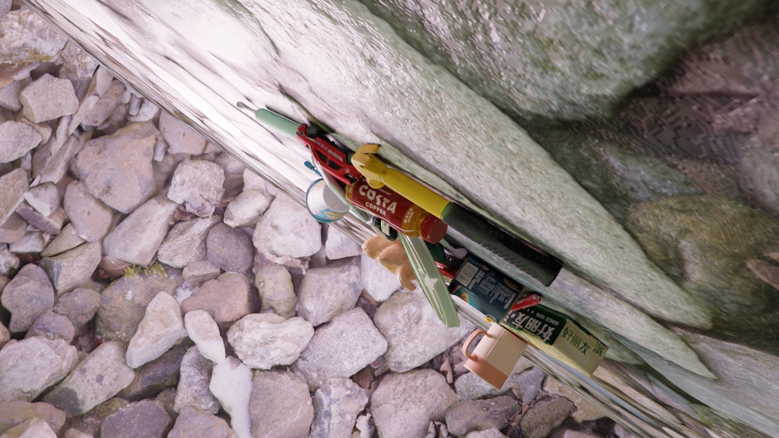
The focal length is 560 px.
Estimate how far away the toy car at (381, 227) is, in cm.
111.1
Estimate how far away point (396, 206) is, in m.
0.806
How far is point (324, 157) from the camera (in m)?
0.807
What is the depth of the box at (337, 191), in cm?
96.5
